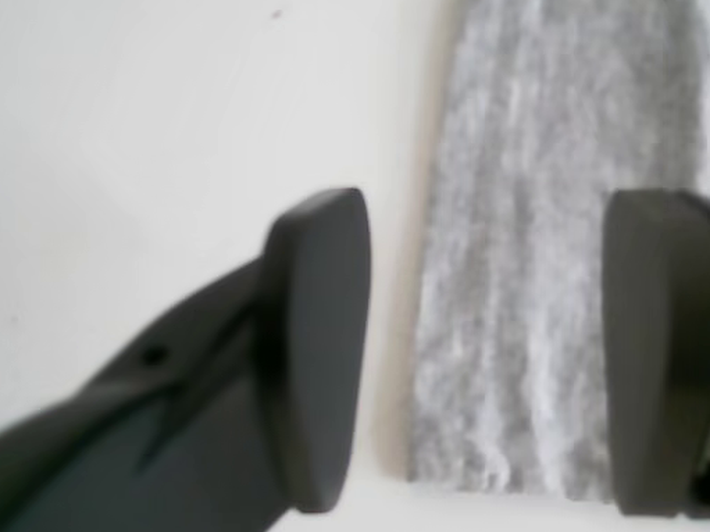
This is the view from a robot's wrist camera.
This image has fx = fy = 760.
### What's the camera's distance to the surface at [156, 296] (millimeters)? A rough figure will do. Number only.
190

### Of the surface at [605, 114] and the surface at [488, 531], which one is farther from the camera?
surface at [605, 114]

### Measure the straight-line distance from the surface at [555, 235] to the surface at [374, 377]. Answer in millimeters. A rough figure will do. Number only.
61

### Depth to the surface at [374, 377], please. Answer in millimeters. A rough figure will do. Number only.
187

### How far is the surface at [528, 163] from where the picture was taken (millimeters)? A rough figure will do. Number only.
202

